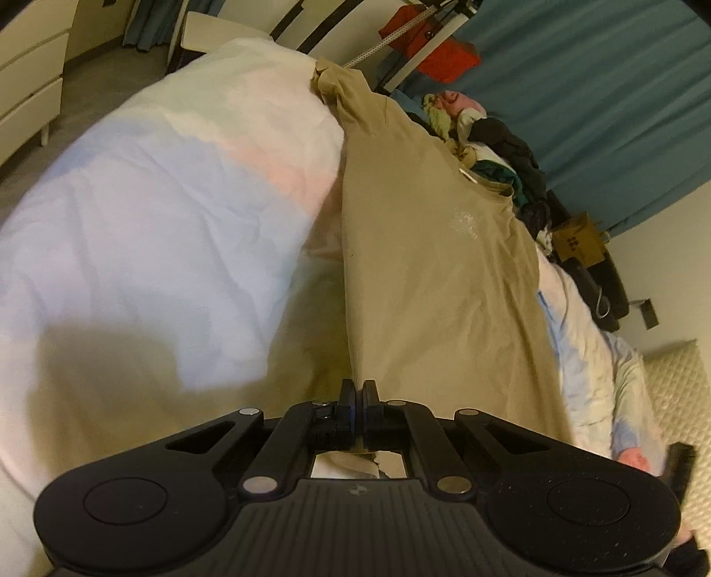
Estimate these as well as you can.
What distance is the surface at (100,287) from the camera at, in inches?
Roughly 7.2 in from the viewpoint.
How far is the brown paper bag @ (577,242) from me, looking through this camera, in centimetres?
About 160.1 cm.
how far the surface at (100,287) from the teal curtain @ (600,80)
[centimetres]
roughly 194.7 cm
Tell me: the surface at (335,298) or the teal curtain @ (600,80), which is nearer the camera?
Pretty sure it's the surface at (335,298).
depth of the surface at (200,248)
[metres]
I'd say 0.245 m.
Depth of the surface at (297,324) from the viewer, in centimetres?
Somewhere near 27.9 cm.
